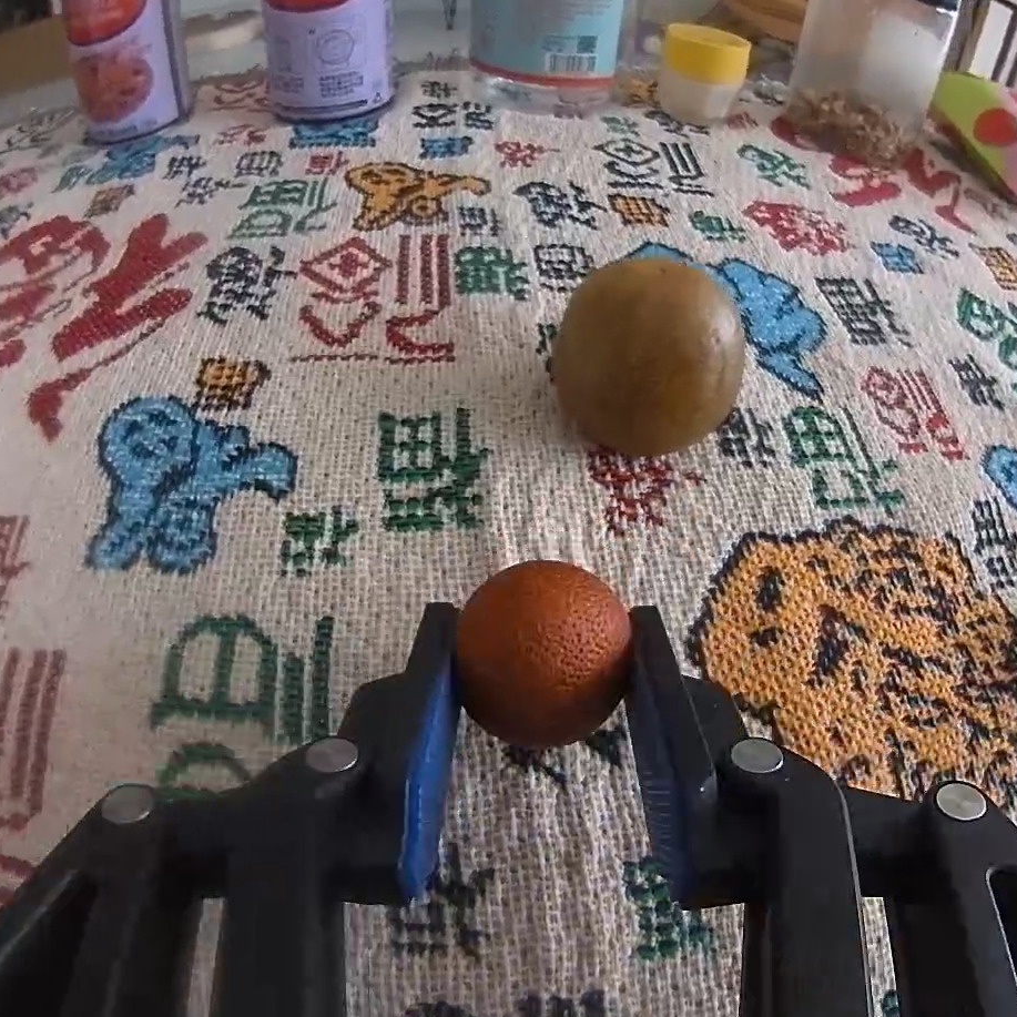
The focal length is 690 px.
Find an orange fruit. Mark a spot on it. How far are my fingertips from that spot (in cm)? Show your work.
Where the fingertips would meet: pixel (535, 629), depth ≈ 13.1 cm
Orange fruit: pixel (543, 654), depth ≈ 10.0 cm
Forward = object depth − fingertip depth = 10.0 − 13.1 = -3.1 cm
Right of the fingertips ≈ 0.1 cm
Down from the fingertips ≈ -0.4 cm
Distance = √(forward² + right² + down²) = √((-3.1)² + 0.1² + (-0.4)²) = 3.1 cm
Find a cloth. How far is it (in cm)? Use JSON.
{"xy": [325, 427], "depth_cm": 17.2}
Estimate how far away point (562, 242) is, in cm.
23.3
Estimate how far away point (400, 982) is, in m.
0.092
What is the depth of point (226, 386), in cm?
17.9
